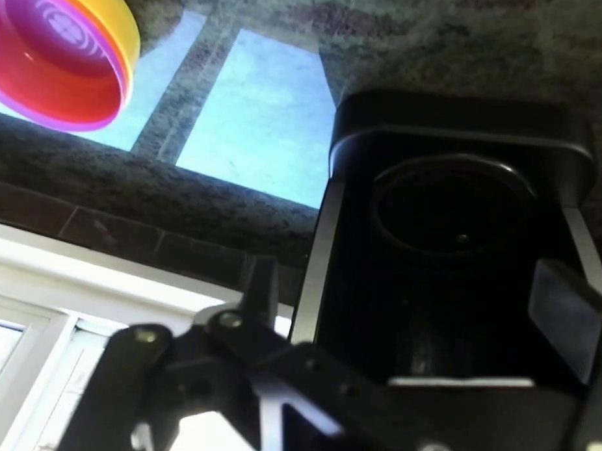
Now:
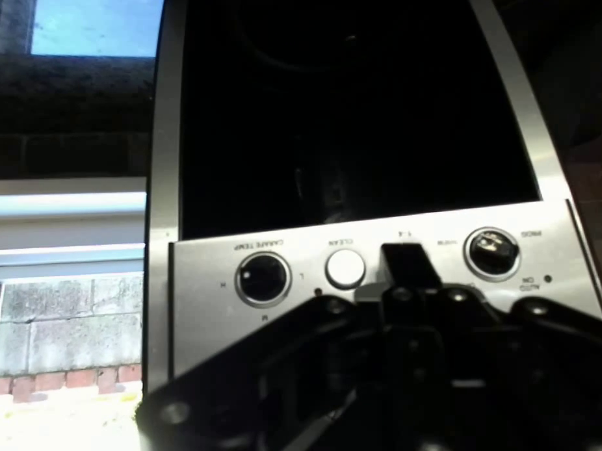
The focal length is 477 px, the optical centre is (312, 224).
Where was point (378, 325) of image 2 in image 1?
on the gripper
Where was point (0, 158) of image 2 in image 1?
[138, 244]
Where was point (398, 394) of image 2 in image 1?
on the gripper
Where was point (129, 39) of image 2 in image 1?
[290, 189]
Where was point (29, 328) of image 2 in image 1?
hidden
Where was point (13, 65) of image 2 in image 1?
[194, 182]
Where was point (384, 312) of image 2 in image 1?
on the gripper
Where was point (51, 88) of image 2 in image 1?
[209, 205]
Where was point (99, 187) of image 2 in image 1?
[212, 293]
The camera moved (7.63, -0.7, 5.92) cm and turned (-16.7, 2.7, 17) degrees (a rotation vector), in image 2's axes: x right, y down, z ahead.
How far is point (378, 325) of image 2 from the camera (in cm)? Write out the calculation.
In image 1: it moves with the camera, so can't triangulate
Estimated depth ≈ 12.0 cm
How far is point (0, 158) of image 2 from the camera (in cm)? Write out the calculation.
In image 1: (138, 244)
Lens distortion: small
Without the rotation = (138, 244) rotated by (16.7, -2.7, -17) degrees = (103, 160)
Shift in x = 103 - 0 = 103 px
Pixels from centre = 103 - 312 = -209 px
Depth = (focal length · move right - pixels from centre · move ahead) / shift = (477 · 7.63 - (-209) · 5.92) / 103 = (3639.51 - (-1237.28)) / 103 = 4876.79 / 103 = 47.3 cm
